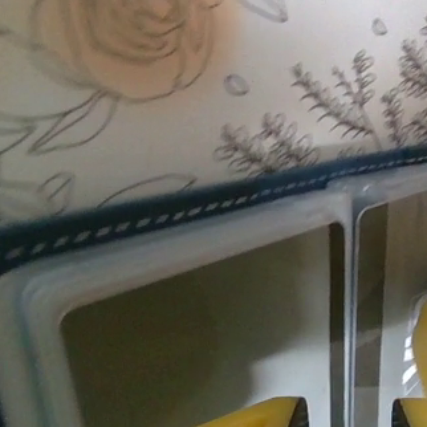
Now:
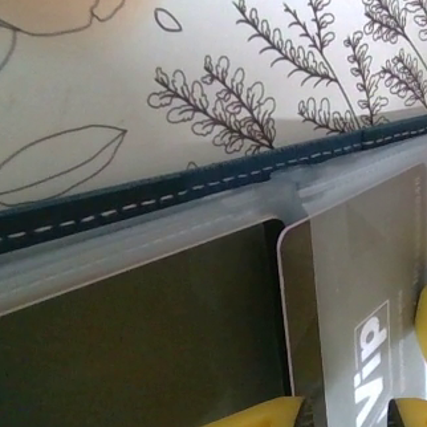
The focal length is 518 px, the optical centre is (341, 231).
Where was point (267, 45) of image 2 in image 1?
[316, 103]
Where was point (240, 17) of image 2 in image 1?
[296, 80]
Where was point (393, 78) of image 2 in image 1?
[421, 129]
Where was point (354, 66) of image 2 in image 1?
[388, 120]
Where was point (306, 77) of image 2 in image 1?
[347, 130]
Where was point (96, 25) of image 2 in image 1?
[179, 91]
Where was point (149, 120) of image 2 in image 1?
[214, 169]
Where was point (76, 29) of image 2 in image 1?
[163, 95]
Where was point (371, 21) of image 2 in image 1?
[406, 80]
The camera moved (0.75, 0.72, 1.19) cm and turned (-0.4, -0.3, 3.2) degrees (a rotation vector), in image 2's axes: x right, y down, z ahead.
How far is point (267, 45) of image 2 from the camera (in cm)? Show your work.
Same point in image 1: (316, 103)
Lens distortion: small
With the camera's turn undone = (316, 103) rotated by (0.4, 0.3, -3.2) degrees = (311, 101)
Shift in y = 101 - 45 = 56 px
Pixels from centre = 101 - 231 = -130 px
Depth = (focal length · move down - pixels from centre · move ahead) / shift = (518 · 0.72 - (-130) · 1.19) / 56 = (372.96 - (-154.7)) / 56 = 527.66 / 56 = 9.4 cm
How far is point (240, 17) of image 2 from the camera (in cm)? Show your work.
Same point in image 1: (296, 80)
Lens distortion: small
With the camera's turn undone = (296, 80) rotated by (0.4, 0.3, -3.2) degrees = (290, 79)
Shift in y = 79 - 17 = 62 px
Pixels from centre = 79 - 231 = -152 px
Depth = (focal length · move down - pixels from centre · move ahead) / shift = (518 · 0.72 - (-152) · 1.19) / 62 = (372.96 - (-180.88)) / 62 = 553.84 / 62 = 8.9 cm
